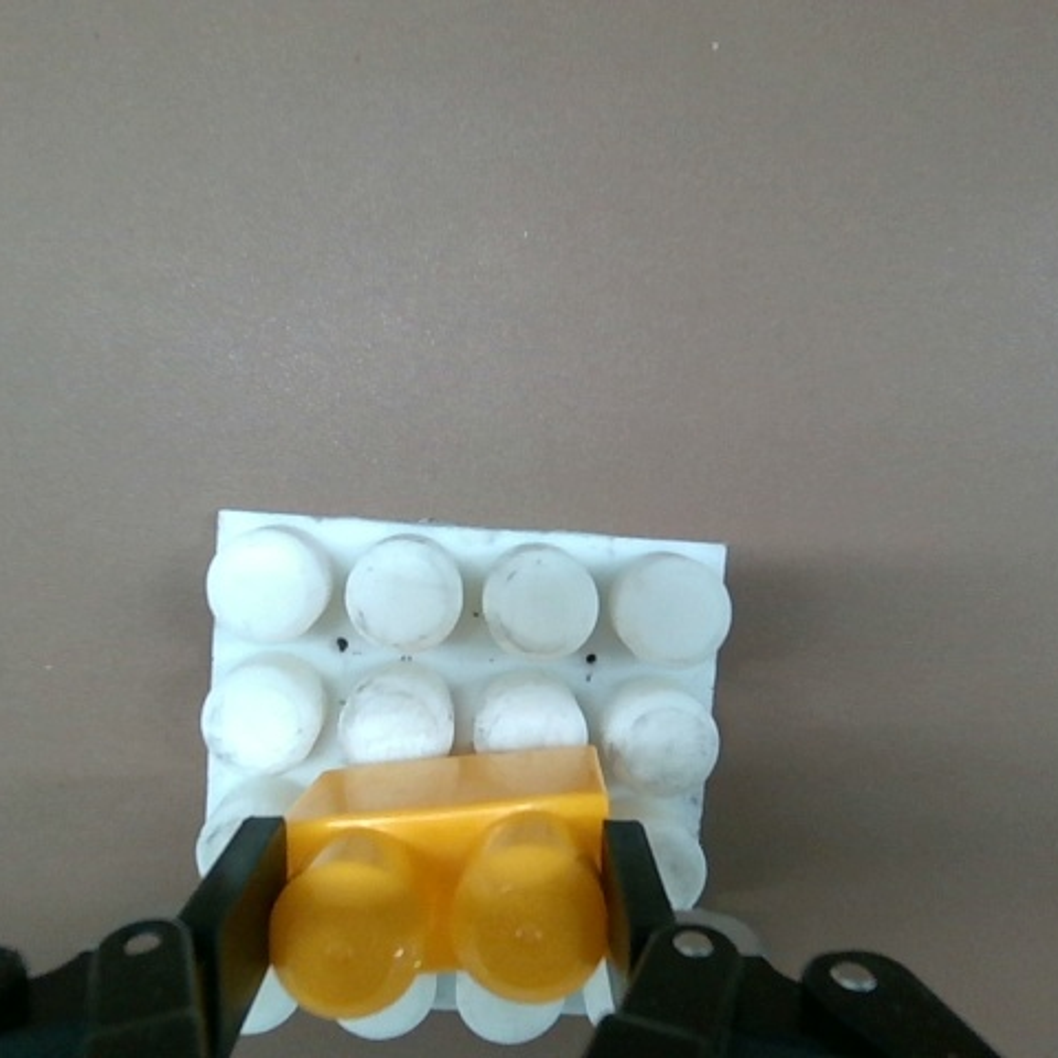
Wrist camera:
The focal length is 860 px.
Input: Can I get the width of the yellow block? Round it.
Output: 0.05 meters.
